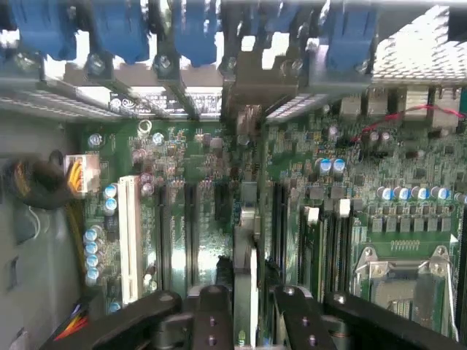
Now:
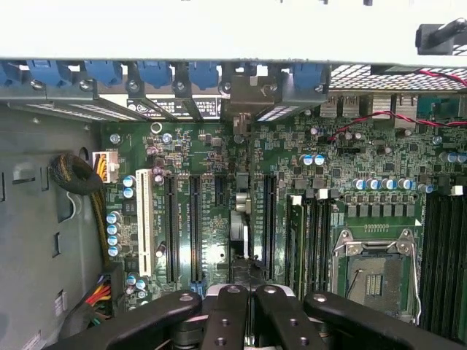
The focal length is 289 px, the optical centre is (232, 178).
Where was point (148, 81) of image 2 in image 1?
[116, 52]
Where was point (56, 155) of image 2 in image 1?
[14, 160]
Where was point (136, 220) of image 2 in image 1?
[120, 236]
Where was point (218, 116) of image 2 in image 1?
[219, 112]
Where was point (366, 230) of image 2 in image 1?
[393, 248]
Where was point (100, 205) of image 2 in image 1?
[78, 219]
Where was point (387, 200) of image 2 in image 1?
[417, 211]
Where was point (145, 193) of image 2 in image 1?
[130, 204]
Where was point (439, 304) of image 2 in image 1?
out of view
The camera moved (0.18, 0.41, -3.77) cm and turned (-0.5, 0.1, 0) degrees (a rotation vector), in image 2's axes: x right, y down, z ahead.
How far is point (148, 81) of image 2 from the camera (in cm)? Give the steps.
Same point in image 1: (116, 52)
Lens distortion: small
With the camera's turn undone = (116, 52) rotated by (0.5, -0.1, 0) degrees = (115, 49)
Shift in x = 115 − 148 = -33 px
Pixels from centre = 115 − 232 = -117 px
Depth = (focal length × move right − pixels from centre × move ahead) / shift = (289 × 0.18 − (-117) × (-3.77)) / (-33) = (52.02 − 441.09) / (-33) = -389.07 / (-33) = 11.8 cm
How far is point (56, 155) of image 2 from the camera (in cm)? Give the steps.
Same point in image 1: (14, 160)
Lens distortion: small
With the camera's turn undone = (14, 160) rotated by (0.5, -0.1, 0) degrees = (13, 157)
Shift in x = 13 − 56 = -43 px
Pixels from centre = 13 − 232 = -219 px
Depth = (focal length × move right − pixels from centre × move ahead) / shift = (289 × 0.18 − (-219) × (-3.77)) / (-43) = (52.02 − 825.63) / (-43) = -773.61 / (-43) = 18.0 cm
